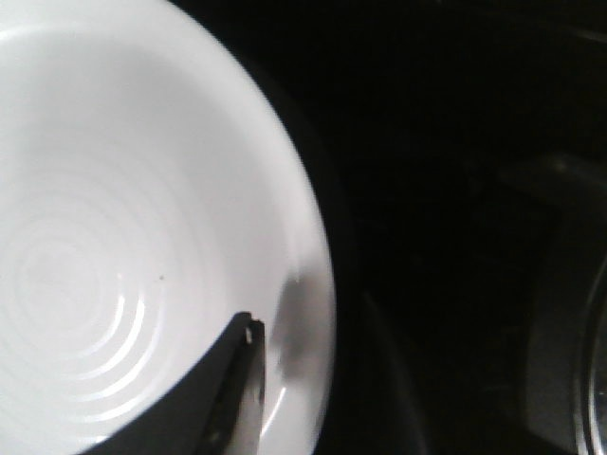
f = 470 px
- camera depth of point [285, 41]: 5.3 inches
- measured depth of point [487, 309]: 4.9 inches
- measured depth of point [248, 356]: 3.6 inches
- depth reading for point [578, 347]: 4.5 inches
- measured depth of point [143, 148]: 5.4 inches
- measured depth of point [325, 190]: 5.3 inches
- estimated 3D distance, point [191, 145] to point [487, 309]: 3.6 inches
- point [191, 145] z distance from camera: 5.1 inches
